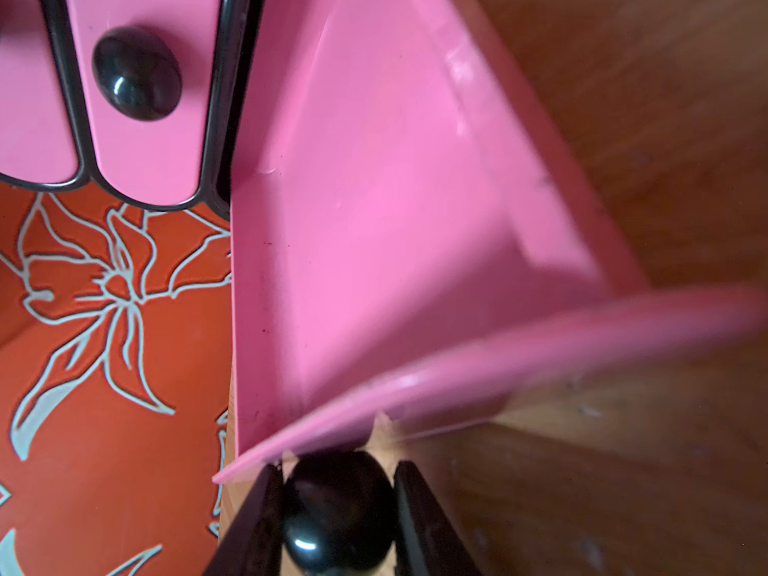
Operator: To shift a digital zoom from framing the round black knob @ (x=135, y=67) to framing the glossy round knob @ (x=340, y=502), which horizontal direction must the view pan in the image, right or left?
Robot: right
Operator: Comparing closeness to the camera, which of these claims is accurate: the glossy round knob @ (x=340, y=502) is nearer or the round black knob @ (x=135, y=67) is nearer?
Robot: the glossy round knob is nearer
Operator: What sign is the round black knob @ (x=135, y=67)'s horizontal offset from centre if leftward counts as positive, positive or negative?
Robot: positive
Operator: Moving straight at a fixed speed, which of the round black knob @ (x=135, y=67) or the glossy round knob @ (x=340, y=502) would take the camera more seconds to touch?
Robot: the round black knob
